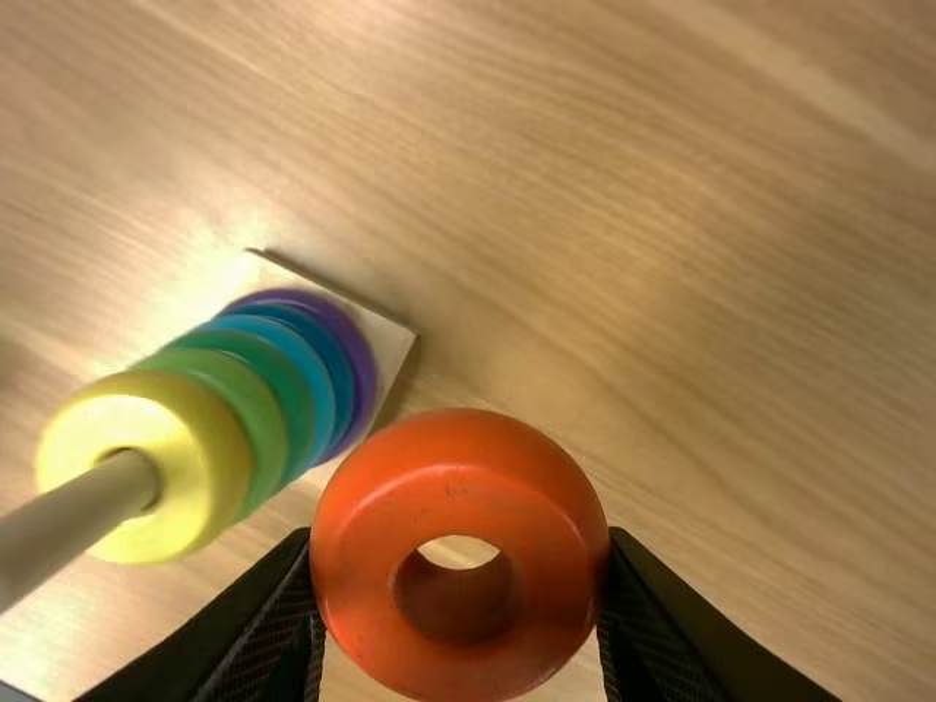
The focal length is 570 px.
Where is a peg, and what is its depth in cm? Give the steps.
Location: (75, 519)
Endpoints: (45, 493), (85, 549)
Apparent size = sqrt((85 - 45)^2 + (549 - 493)^2) = 69 px
Actual size: about 1.3 cm
Depth = focal length * actual size / apparent size = 570 * 1.3 / 69 = 10.7 cm
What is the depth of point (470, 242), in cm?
26.0
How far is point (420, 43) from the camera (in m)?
0.25
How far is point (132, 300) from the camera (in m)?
0.27
